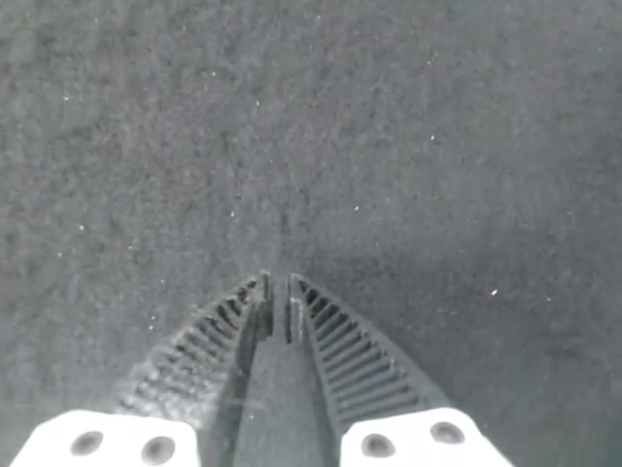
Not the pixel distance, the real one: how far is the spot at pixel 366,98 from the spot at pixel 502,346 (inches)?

3.4 inches

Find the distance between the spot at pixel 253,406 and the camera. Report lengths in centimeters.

13.3 centimeters

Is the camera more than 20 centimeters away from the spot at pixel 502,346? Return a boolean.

False

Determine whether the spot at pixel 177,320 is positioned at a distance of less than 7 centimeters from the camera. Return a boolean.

False

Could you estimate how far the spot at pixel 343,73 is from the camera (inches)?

5.7 inches

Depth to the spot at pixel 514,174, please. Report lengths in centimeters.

14.0 centimeters

